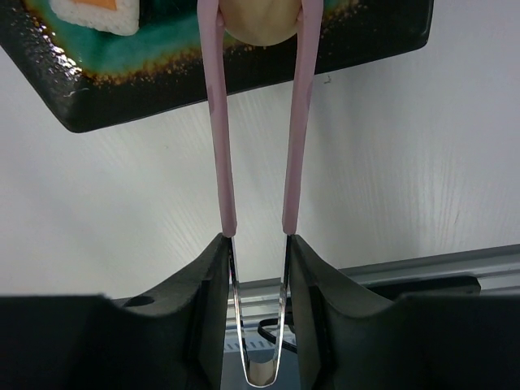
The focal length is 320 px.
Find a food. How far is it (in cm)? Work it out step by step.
Position in the image: (116, 16)
Opposite edges: (60, 17), (138, 17)
Span in the image = 138 - 60 = 78 px
Real span: about 3.6 cm
Depth = focal length * real span / span in the image = 320 * 3.6 / 78 = 14.8 cm
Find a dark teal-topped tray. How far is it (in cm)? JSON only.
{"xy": [98, 80], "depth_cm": 17.7}
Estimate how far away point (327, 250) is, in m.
0.29
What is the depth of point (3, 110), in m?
0.21
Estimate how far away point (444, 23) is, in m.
0.17
